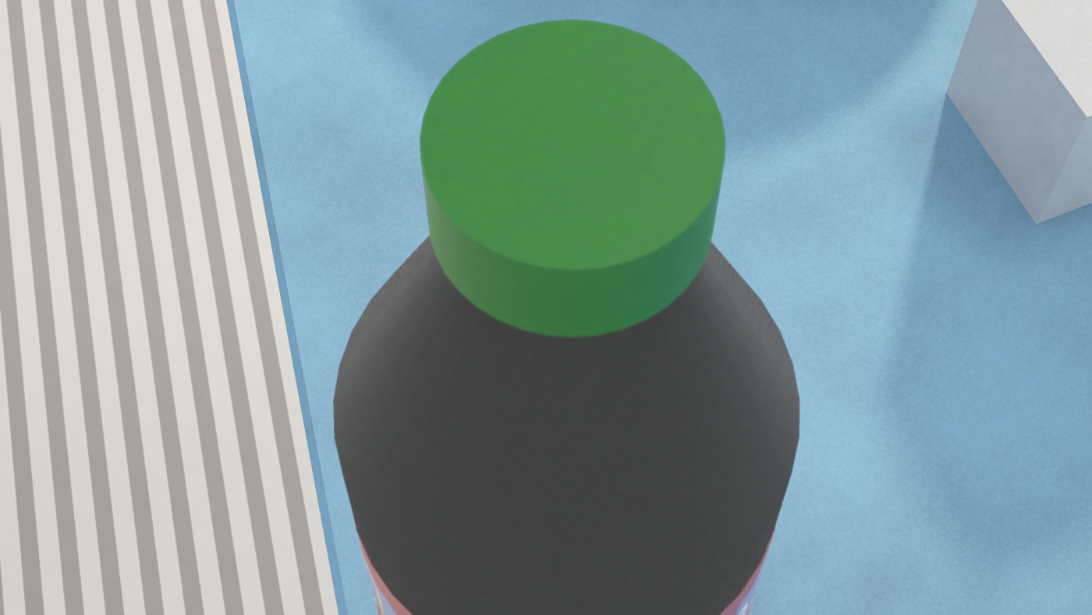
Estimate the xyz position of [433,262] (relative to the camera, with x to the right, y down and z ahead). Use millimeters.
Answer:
(-13, -5, 183)

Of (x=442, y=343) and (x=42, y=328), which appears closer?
(x=442, y=343)

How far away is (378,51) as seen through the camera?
0.404m

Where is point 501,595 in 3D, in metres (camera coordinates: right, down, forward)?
(-0.005, 0.034, 0.194)

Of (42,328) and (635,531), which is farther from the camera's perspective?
(42,328)

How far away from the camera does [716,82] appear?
0.399 m

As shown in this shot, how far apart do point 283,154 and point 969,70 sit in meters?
0.162

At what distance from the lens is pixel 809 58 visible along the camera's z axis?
0.403 metres

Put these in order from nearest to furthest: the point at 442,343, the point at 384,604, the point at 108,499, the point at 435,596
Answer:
the point at 442,343 → the point at 435,596 → the point at 384,604 → the point at 108,499

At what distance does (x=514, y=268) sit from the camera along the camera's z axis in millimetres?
155

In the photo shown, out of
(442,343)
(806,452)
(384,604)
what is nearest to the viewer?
(442,343)

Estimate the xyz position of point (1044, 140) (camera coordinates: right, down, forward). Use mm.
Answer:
(110, -37, 363)

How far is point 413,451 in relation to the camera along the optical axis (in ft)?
0.623

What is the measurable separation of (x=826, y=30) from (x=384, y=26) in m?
0.110

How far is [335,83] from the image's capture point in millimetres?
399

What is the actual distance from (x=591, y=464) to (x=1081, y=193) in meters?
0.231

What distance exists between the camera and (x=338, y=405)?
208 mm

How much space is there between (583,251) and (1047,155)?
23.7 centimetres

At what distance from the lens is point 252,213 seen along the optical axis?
1.199 m

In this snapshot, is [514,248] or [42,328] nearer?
[514,248]

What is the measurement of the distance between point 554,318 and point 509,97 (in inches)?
0.88

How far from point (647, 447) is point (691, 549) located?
0.061ft

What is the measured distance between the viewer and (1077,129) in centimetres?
34.8
